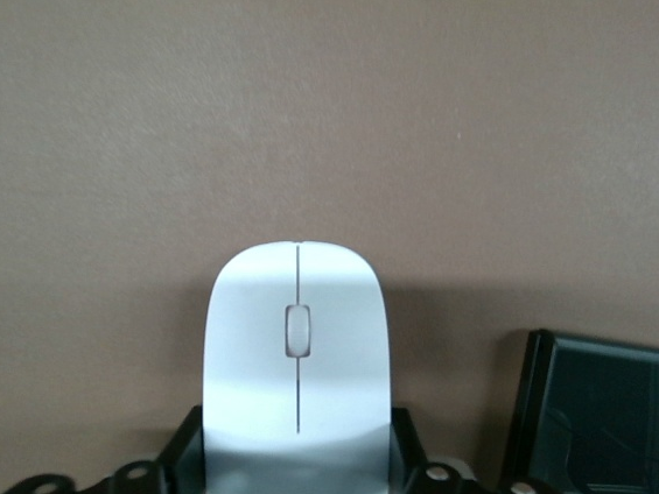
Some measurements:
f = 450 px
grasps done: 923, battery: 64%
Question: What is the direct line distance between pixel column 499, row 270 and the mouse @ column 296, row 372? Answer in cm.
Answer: roughly 8.2 cm

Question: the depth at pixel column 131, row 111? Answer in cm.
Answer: roughly 15.3 cm

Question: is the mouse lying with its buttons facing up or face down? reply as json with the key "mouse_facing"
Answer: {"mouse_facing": "up"}

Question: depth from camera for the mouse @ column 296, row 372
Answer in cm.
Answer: roughly 14.0 cm

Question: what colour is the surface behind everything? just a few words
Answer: a dull brown

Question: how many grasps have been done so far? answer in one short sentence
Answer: 923 grasps have been done so far.

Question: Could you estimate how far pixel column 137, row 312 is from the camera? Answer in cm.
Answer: roughly 15.5 cm

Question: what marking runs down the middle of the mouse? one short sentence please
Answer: a thin dark line runs down the middle, split by the scroll wheel.

